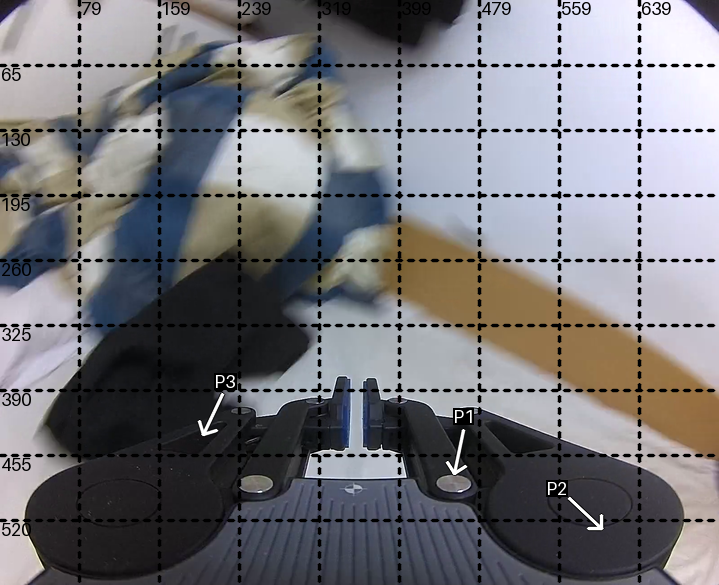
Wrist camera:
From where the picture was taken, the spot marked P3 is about 3.0 inches away.
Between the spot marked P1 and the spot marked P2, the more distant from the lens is the spot marked P1.
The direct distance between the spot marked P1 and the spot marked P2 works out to 1.3 inches.
